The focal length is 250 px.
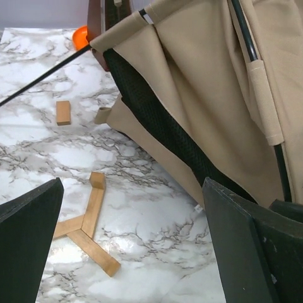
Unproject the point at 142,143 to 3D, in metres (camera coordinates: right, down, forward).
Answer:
(-0.014, -0.012, 0.387)

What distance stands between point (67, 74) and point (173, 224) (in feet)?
1.25

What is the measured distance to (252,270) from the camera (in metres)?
0.09

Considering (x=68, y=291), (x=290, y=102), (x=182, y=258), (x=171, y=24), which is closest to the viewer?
(x=290, y=102)

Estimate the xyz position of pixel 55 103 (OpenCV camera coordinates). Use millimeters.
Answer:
(-194, -98, 495)

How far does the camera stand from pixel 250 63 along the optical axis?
214 mm

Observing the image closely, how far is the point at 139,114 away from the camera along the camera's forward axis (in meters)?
0.32

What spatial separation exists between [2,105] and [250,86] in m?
0.43

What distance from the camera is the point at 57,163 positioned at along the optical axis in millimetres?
434

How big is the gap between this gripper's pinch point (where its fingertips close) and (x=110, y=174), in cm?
29.2

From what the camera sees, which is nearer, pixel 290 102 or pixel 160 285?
pixel 290 102

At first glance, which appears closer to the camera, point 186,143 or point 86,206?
point 186,143

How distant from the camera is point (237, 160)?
291 mm

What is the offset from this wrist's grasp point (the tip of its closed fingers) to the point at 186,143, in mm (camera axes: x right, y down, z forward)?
(54, -30, 153)

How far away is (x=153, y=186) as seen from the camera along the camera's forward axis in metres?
0.43

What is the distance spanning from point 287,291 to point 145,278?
334 millimetres

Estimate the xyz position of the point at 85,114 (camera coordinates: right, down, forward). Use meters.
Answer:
(-0.131, -0.073, 0.488)

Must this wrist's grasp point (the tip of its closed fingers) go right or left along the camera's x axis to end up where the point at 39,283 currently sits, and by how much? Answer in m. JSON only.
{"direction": "left", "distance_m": 0.042}

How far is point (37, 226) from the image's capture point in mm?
112

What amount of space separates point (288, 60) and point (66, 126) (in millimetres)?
378

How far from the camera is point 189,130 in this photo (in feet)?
0.98

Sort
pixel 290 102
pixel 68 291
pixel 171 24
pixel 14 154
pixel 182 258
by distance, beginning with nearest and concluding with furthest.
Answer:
1. pixel 290 102
2. pixel 171 24
3. pixel 68 291
4. pixel 182 258
5. pixel 14 154

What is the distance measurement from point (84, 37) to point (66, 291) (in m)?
0.51

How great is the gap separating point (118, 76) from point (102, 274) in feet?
0.93

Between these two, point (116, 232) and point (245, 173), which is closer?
point (245, 173)

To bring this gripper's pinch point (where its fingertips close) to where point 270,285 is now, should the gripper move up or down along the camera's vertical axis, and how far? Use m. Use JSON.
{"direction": "down", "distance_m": 0.019}

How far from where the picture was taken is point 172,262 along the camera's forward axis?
0.38 metres
